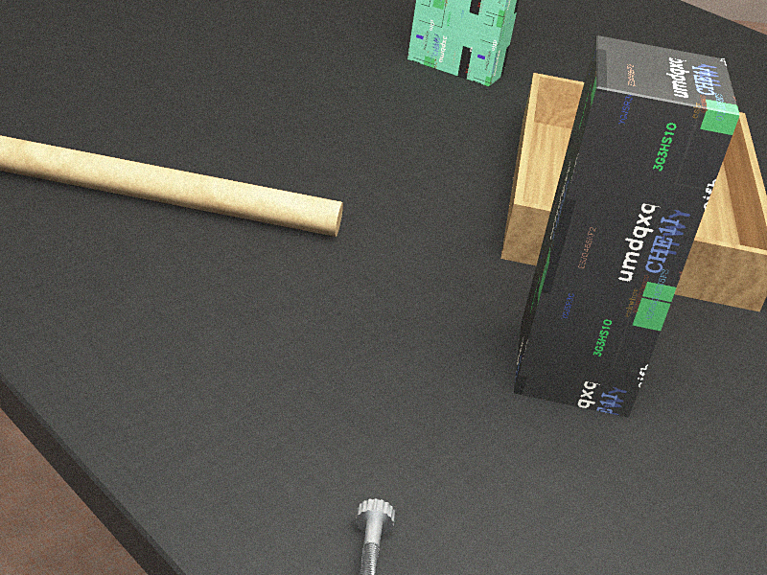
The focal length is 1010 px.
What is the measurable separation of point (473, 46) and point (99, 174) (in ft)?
1.306

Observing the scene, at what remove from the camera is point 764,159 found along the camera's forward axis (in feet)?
2.975

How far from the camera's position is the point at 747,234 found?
760 mm

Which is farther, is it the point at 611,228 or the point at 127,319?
the point at 127,319

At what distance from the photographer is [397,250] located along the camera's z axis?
713mm

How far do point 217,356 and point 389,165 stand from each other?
27.6 cm

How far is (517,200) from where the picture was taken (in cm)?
69.9

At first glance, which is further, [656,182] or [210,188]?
[210,188]

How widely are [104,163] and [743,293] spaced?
458 millimetres

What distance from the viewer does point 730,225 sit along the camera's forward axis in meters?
0.796

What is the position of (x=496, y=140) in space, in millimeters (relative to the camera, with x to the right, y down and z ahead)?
(97, -127, 871)

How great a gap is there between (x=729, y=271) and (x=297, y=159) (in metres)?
0.337

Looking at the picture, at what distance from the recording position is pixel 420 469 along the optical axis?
0.545 meters

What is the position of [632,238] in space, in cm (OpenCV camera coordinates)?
(13.1, -2.6, 53.0)

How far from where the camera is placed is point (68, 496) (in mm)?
1598

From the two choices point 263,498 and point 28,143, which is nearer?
point 263,498

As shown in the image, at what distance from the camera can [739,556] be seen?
1.715 feet
